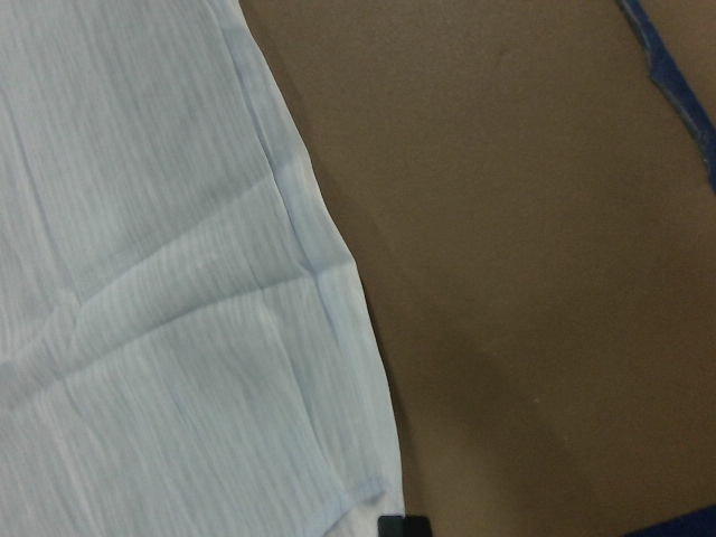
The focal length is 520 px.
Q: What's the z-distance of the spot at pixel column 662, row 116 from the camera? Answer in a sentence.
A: In camera coordinates, the spot at pixel column 662, row 116 has a depth of 7.0 inches.
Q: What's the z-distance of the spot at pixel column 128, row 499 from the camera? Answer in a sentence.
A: In camera coordinates, the spot at pixel column 128, row 499 has a depth of 8.7 inches.
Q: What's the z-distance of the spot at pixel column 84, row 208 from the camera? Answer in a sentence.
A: In camera coordinates, the spot at pixel column 84, row 208 has a depth of 9.2 inches.
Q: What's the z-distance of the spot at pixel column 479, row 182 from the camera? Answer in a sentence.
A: In camera coordinates, the spot at pixel column 479, row 182 has a depth of 7.5 inches.
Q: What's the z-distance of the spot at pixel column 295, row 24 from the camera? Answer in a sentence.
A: In camera coordinates, the spot at pixel column 295, row 24 has a depth of 8.4 inches.
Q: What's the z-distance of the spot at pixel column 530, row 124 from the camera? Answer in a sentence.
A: In camera coordinates, the spot at pixel column 530, row 124 has a depth of 7.4 inches.
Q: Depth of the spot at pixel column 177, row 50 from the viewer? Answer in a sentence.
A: In camera coordinates, the spot at pixel column 177, row 50 has a depth of 8.9 inches.
